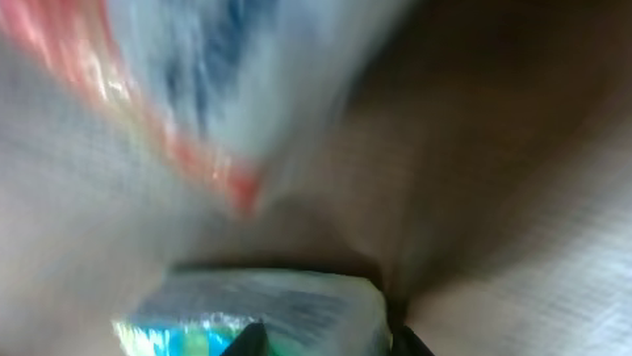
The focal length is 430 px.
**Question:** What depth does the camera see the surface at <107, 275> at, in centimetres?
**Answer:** 15.9 centimetres.

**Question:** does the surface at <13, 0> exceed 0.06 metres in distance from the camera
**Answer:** Yes.

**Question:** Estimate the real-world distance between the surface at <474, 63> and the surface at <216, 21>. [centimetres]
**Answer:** 4.6 centimetres.

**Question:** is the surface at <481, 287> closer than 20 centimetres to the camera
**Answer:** Yes.

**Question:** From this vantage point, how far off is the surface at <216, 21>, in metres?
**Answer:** 0.079 metres.

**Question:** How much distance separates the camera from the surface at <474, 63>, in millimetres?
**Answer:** 63 millimetres.

